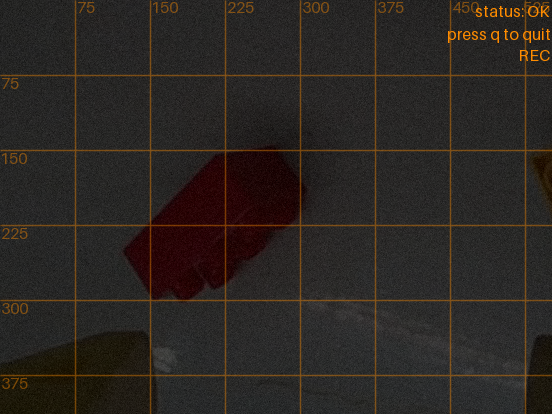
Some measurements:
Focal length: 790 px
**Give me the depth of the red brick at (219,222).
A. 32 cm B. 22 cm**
B. 22 cm

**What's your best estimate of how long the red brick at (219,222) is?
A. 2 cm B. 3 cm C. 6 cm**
C. 6 cm

